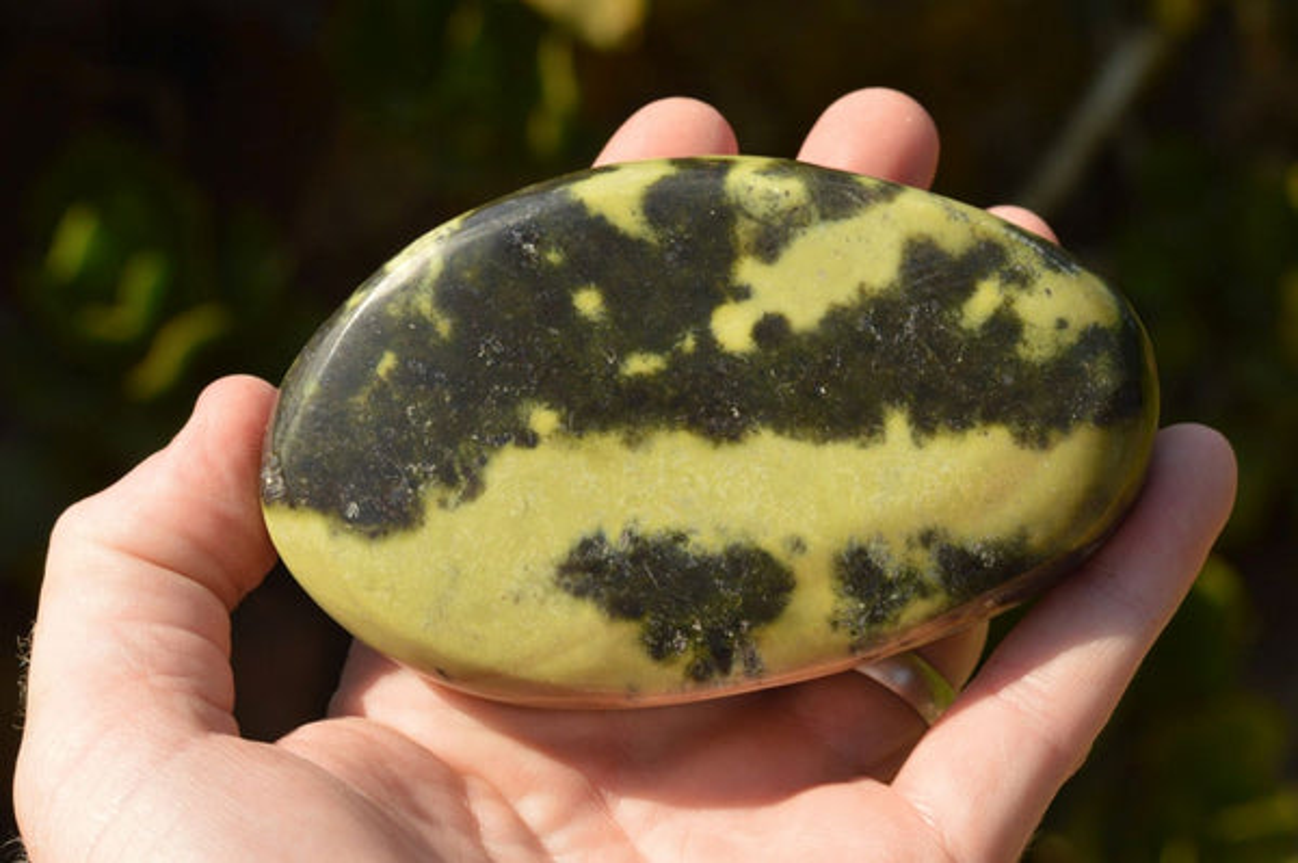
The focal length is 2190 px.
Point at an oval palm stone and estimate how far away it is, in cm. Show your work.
Position in the image: (704, 431)
Endpoints: (262, 483), (1151, 379)
Apparent span = √((1151 - 262)² + (483 - 379)²) = 895 px
True span ≈ 11.3 cm
Distance from the camera = focal length × true span / apparent span = 2190 × 11.3 / 895 = 27.7 cm
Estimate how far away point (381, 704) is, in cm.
29.1
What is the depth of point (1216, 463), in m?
0.28
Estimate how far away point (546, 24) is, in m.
0.40
